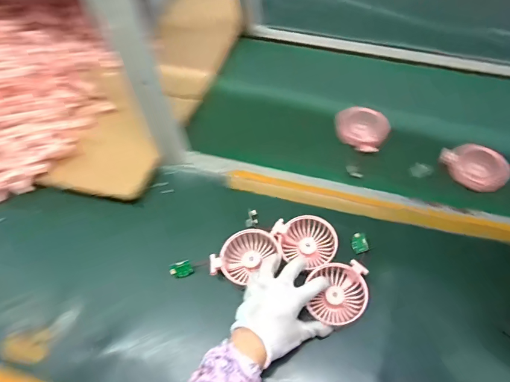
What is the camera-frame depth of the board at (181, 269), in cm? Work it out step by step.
Edge pixels: (170, 273), (192, 266)
True span parallel to the image plane ≈ 3.7 cm
Span in the image = √((192 - 170)² + (273 - 266)²) = 23 px
Focal length ≈ 350 px
Depth = focal length × true span / span in the image = 350 × 3.7 / 23 = 56.3 cm
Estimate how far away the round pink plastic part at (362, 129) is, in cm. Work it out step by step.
Edge pixels: (335, 129), (390, 129)
True span parallel to the image plane ≈ 10.5 cm
Span in the image = 390 - 335 = 55 px
Depth = focal length × true span / span in the image = 350 × 10.5 / 55 = 66.8 cm
